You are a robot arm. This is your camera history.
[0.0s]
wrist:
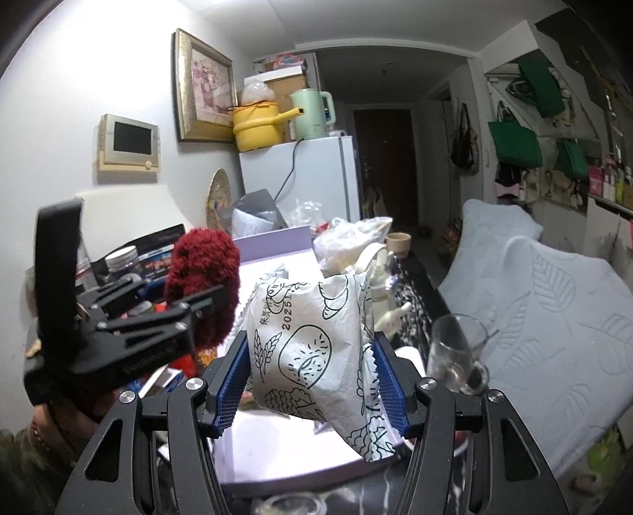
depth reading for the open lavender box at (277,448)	27 cm
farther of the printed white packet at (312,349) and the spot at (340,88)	the spot at (340,88)
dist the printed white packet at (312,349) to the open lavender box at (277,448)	28 cm
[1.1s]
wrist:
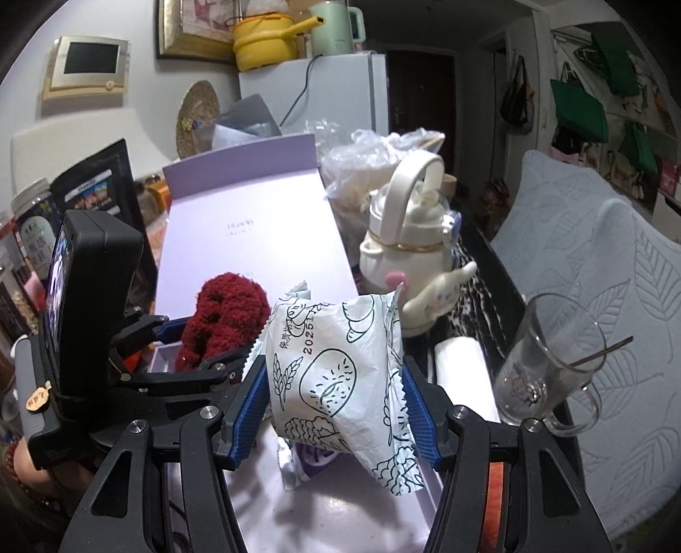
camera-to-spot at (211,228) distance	29 cm
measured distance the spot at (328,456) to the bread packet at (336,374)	10 cm
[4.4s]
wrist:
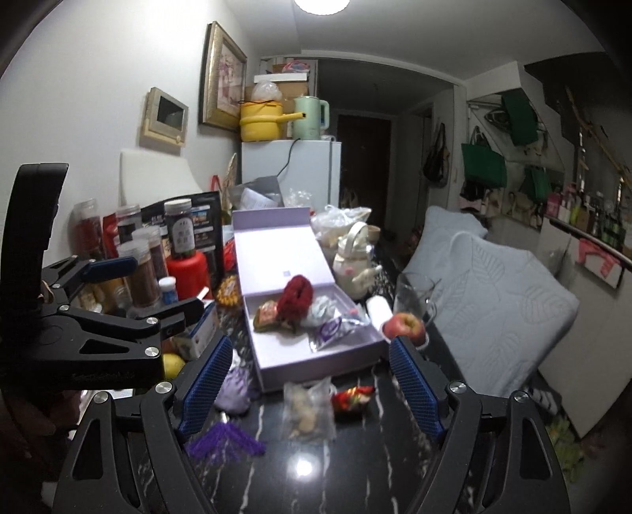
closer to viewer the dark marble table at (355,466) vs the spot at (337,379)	the dark marble table at (355,466)
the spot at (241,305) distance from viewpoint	55 cm
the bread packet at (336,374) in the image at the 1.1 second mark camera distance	9 cm
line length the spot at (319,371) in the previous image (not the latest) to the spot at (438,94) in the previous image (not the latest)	381 cm
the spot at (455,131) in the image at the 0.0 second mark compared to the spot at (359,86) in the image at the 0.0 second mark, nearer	the spot at (455,131) in the image at the 0.0 second mark
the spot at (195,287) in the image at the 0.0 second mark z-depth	18 cm
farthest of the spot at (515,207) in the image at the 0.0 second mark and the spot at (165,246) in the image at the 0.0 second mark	the spot at (515,207) in the image at the 0.0 second mark
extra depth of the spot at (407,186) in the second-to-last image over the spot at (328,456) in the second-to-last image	3 cm
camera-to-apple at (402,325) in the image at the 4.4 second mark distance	40 cm
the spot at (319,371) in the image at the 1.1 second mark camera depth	10 cm
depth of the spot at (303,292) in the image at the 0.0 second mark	10 cm
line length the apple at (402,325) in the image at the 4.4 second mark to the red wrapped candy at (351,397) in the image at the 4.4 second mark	16 cm
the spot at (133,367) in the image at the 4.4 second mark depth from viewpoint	8 cm
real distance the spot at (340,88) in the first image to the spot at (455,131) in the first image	149 cm
